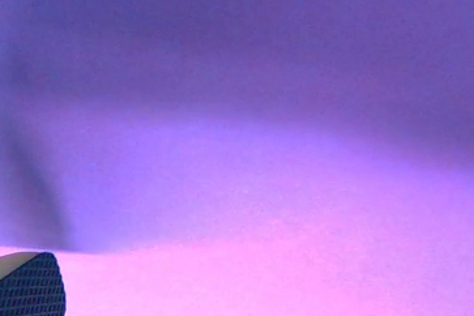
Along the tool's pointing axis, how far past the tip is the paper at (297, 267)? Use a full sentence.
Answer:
The approach depth from the fingertips to the paper at (297, 267) is about 0.9 centimetres.
